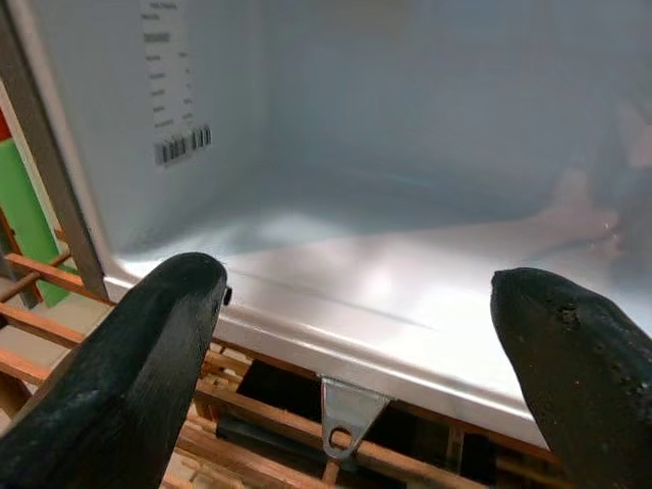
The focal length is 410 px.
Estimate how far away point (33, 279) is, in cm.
30.1
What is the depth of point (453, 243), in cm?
28.7
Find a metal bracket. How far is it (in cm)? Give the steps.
Location: (351, 408)
Edges: (333, 458), (356, 386)
Apparent span = sqrt((356 - 333)^2 + (458 - 386)^2) = 76 px
Actual span: about 3.7 cm
Distance from the camera = focal length * actual span / apparent span = 410 * 3.7 / 76 = 20.0 cm
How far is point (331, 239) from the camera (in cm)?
29.1
